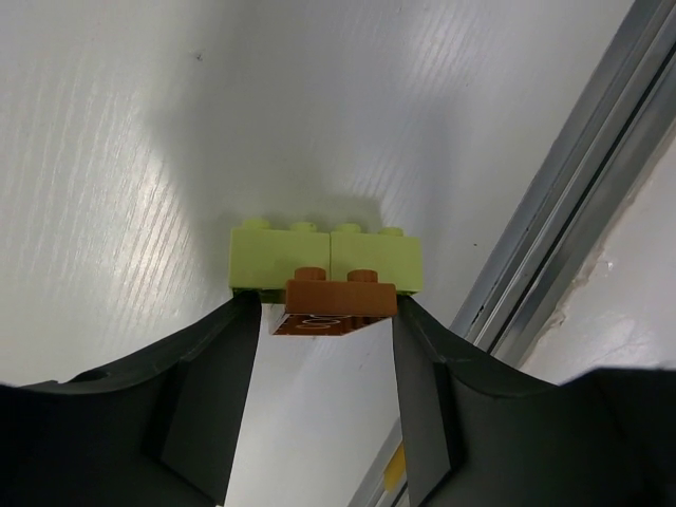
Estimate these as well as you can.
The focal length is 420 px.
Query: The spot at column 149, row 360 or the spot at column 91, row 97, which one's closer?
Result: the spot at column 149, row 360
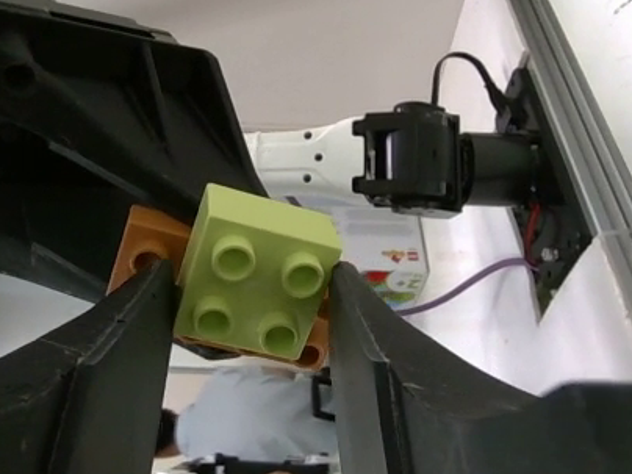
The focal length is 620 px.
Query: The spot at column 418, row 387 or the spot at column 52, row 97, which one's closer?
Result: the spot at column 418, row 387
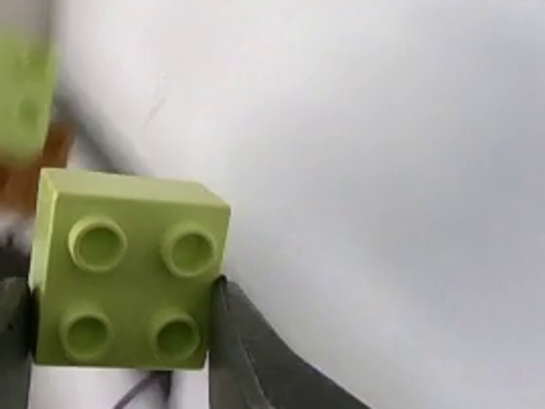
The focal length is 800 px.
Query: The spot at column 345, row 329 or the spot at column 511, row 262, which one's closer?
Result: the spot at column 511, row 262
